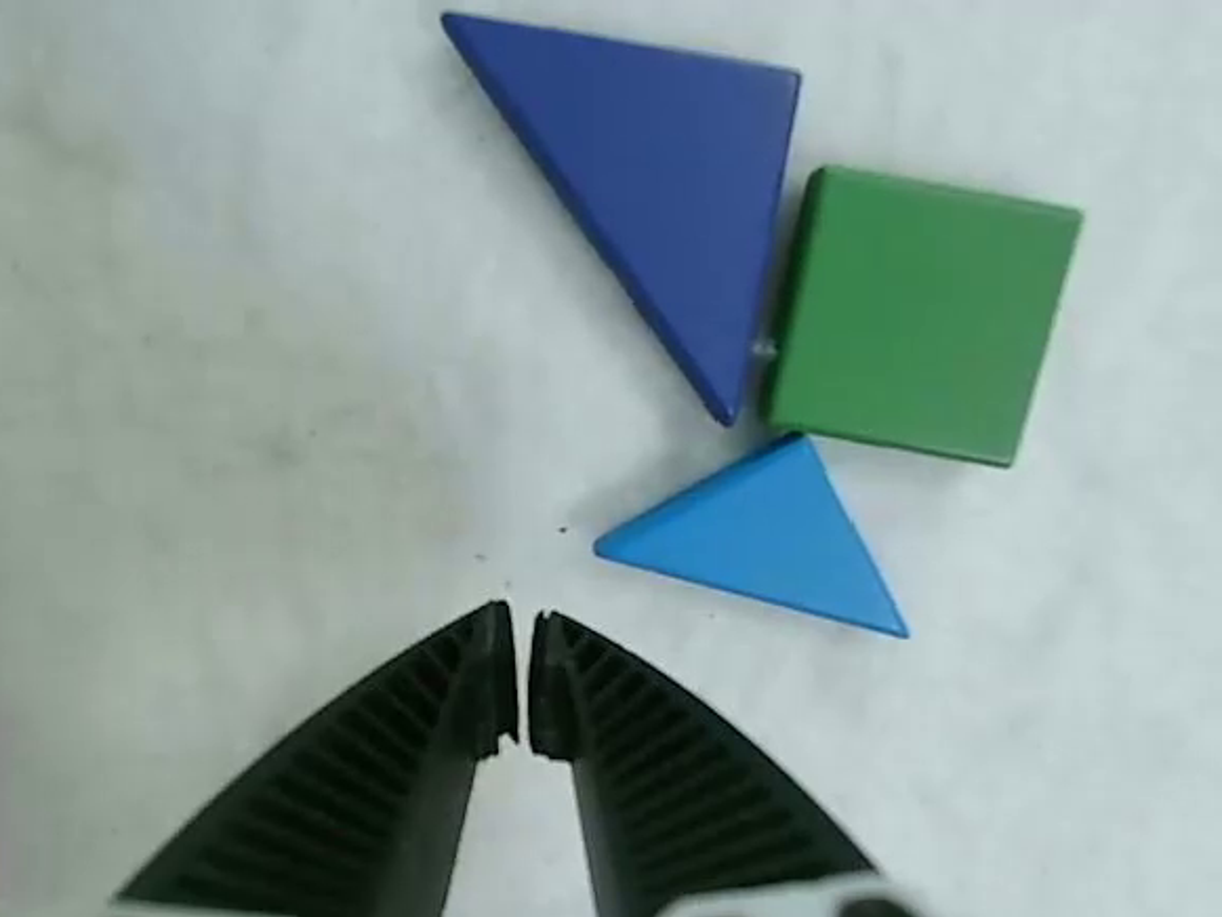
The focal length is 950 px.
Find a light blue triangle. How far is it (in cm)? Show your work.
Pixel: (770, 543)
Endpoints: (749, 596), (791, 435)
Size in pixels = √((791 - 749)² + (596 - 435)²) = 166 px
Physical size ≈ 2.4 cm
Distance = focal length × physical size / size in pixels = 950 × 2.4 / 166 = 13.7 cm
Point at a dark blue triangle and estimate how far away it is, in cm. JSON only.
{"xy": [655, 177], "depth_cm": 12.8}
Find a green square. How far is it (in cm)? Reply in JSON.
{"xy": [922, 314], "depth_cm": 12.9}
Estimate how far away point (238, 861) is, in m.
0.085
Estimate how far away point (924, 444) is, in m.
0.133
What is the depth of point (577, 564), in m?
0.146
